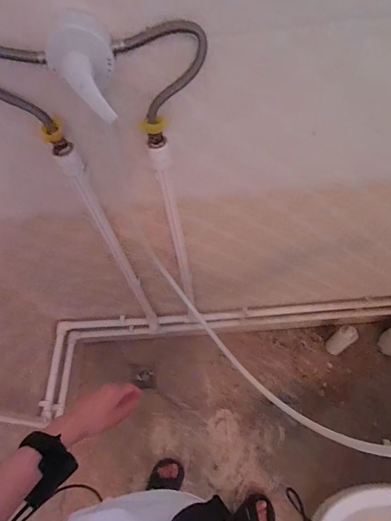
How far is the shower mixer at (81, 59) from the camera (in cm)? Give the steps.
Endpoints: (45, 45), (117, 117)
Actual span ≈ 11.6 cm
Span in pixels = √((117 - 45)² + (117 - 45)²) = 102 px
Focal length ≈ 320 px
Distance from the camera = focal length · actual span / span in pixels = 320 · 11.6 / 102 = 36.4 cm
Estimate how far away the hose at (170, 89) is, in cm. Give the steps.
Endpoints: (115, 39), (155, 124)
Actual span ≈ 12.4 cm
Span in pixels = √((155 - 115)² + (124 - 39)²) = 94 px
Distance from the camera = focal length · actual span / span in pixels = 320 · 12.4 / 94 = 42.2 cm
